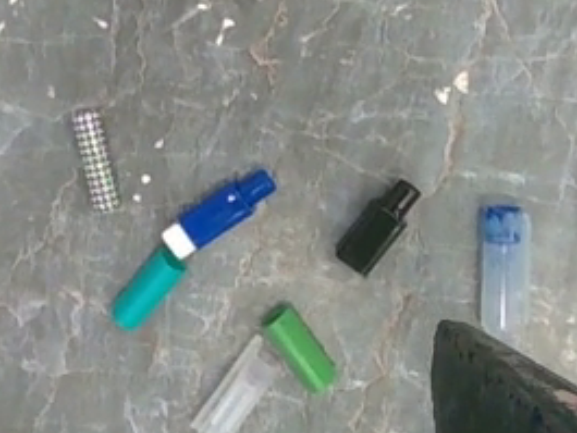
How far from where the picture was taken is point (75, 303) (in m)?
0.340

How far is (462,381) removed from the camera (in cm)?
13.6

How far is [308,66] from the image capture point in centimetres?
31.7

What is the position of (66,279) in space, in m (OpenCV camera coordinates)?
(-0.082, 0.023, 0.339)

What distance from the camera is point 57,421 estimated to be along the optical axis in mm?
351

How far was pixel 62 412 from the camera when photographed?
350 millimetres

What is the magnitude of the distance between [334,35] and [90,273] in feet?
0.394

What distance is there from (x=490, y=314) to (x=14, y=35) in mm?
189

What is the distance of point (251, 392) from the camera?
0.338 metres

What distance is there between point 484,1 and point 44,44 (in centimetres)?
14.7

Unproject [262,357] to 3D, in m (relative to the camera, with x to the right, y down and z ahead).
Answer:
(-0.011, 0.050, 0.337)

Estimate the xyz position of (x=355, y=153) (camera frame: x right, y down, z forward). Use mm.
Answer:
(21, -21, 323)

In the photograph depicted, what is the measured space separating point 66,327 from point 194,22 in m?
0.121

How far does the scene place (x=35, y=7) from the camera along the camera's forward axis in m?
0.318

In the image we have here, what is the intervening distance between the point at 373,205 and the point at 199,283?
0.068 m

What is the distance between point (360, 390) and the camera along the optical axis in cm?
34.1

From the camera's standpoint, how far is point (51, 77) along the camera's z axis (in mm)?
323

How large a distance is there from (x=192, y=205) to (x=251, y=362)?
2.36 inches
